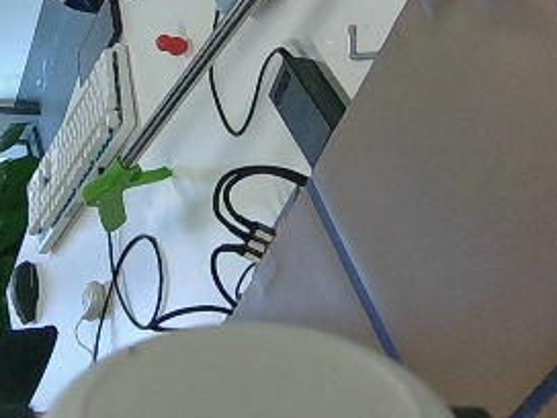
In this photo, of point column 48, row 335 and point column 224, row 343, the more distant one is point column 48, row 335.
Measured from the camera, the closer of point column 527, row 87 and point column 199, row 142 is point column 527, row 87.
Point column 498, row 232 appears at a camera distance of 548 millimetres.
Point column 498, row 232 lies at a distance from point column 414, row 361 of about 109 millimetres.
